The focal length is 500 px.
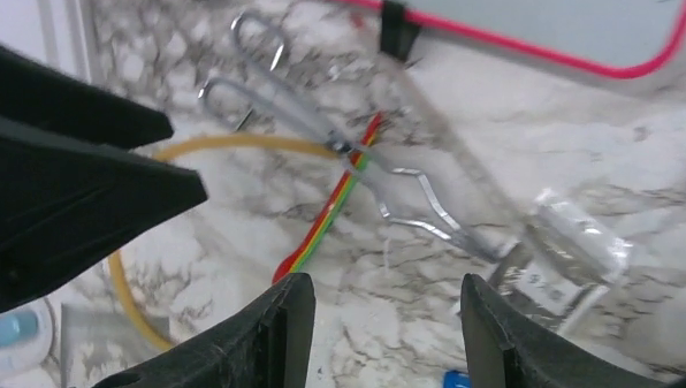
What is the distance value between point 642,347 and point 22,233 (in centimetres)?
28.4

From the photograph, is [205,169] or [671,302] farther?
[205,169]

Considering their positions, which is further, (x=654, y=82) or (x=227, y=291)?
(x=227, y=291)

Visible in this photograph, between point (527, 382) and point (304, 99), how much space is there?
0.937ft

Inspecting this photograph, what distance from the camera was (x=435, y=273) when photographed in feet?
0.97

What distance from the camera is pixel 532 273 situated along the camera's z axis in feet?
0.88

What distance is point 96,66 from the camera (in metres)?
0.41

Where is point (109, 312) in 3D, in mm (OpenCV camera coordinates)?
(-183, 95, 414)

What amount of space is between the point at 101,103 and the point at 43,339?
29.6cm

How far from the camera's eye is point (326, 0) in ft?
1.07

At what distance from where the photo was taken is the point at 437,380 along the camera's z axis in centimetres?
29.6

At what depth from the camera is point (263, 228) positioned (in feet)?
1.15

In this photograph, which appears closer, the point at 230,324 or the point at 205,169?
the point at 230,324

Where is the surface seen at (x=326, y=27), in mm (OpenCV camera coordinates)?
(-10, -106, 326)

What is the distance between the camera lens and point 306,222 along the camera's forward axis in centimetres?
33.5

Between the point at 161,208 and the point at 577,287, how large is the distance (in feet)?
0.69

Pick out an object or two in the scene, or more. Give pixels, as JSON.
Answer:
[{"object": "clear packet", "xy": [569, 251]}]

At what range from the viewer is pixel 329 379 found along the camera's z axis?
329 millimetres
